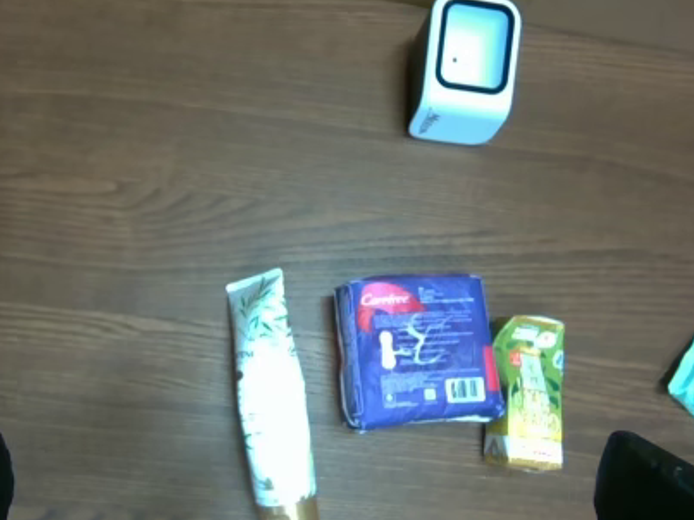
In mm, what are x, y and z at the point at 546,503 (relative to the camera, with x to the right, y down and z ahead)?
(181, 222, 523)

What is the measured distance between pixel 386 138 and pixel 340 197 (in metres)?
0.084

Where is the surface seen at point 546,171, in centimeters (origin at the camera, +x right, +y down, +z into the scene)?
(21.1, -9.5, 61.8)

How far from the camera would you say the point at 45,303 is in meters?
0.459

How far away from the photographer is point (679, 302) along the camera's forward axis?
0.614m

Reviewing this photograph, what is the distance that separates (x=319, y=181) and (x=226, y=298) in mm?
148

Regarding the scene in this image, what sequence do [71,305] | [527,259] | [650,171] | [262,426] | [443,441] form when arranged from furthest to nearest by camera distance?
[650,171] > [527,259] > [443,441] > [71,305] > [262,426]

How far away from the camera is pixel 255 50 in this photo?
0.570 meters

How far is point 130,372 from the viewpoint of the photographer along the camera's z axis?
462mm

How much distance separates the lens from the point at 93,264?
0.477m

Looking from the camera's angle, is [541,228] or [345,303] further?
[541,228]

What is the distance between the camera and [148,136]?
20.45 inches

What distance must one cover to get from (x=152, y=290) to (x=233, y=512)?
202mm

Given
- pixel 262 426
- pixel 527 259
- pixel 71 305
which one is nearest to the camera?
pixel 262 426

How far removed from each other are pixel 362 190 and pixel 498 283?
6.43 inches

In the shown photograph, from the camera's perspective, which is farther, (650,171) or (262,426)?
(650,171)

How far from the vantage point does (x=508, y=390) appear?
50.1 centimetres

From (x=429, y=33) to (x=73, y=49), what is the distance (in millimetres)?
344

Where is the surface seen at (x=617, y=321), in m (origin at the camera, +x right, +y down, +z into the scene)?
(0.272, 0.062, 0.590)

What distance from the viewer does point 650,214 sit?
63.5cm

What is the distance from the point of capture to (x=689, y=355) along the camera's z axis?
59.4 centimetres

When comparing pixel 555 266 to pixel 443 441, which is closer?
pixel 443 441

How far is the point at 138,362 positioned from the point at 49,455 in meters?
0.101
